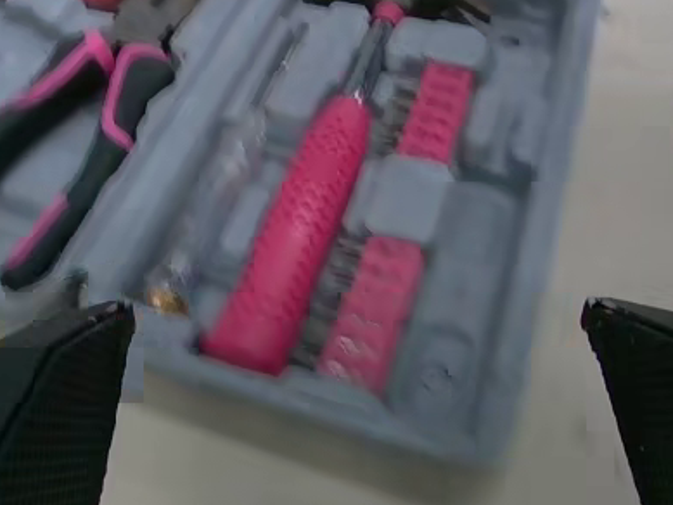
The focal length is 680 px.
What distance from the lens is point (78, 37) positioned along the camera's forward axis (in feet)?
0.80

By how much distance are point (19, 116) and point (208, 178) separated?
0.229ft

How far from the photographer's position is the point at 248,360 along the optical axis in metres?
0.17

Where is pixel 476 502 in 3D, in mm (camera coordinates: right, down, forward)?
(35, 62, 168)

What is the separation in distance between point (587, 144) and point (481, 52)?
48mm

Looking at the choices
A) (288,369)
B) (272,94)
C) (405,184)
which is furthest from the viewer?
(272,94)

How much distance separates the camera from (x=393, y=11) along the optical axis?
25.8cm

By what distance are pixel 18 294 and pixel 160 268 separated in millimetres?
40

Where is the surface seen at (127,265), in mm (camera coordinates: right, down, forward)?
(-60, 4, 191)

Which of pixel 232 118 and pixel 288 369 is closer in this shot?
pixel 288 369

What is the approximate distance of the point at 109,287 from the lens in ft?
0.61

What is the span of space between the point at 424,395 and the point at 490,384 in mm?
18

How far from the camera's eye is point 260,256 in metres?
0.19

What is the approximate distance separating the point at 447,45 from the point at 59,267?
151 millimetres

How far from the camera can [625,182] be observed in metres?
0.22

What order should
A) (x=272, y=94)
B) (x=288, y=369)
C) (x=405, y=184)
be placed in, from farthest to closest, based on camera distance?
(x=272, y=94) > (x=405, y=184) > (x=288, y=369)

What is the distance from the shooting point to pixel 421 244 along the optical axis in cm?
19.2

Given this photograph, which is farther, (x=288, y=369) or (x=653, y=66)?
(x=653, y=66)

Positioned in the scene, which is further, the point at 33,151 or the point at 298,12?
the point at 298,12

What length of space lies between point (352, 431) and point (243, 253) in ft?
0.21

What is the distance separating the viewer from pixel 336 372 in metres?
0.17

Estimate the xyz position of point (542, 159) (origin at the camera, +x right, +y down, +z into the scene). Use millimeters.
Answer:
(64, -29, 215)

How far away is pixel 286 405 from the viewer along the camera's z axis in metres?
0.17
